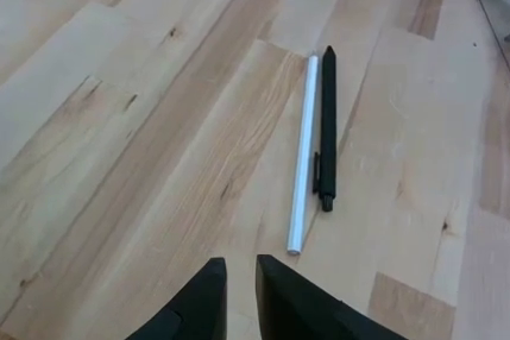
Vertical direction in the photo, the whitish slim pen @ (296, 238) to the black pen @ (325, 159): up.
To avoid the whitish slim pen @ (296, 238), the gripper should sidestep left.
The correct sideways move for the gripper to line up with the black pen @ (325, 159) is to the right.
